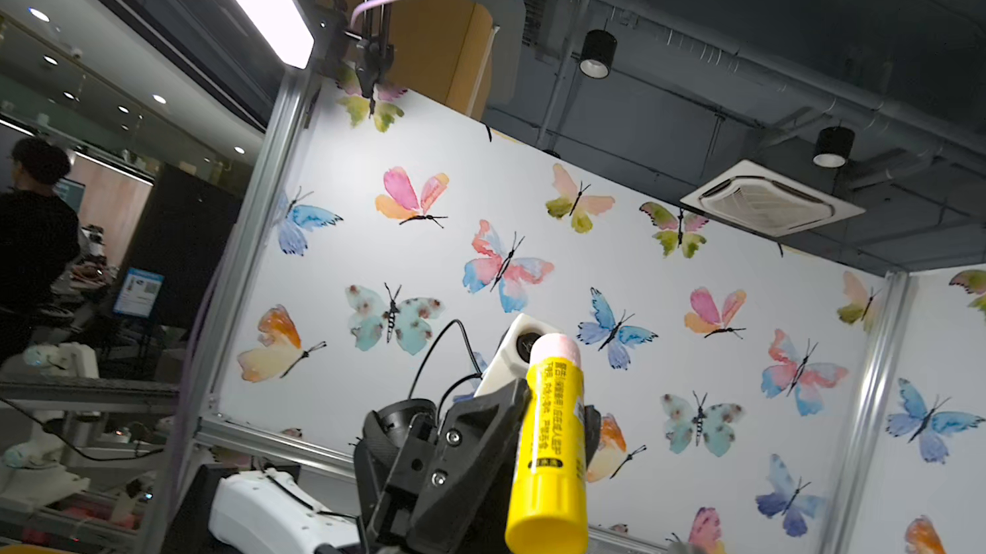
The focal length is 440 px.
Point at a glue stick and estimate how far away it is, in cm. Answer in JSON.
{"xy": [548, 486], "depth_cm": 13.4}
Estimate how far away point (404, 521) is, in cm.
20.2
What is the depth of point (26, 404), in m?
0.581
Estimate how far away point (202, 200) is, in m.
0.700
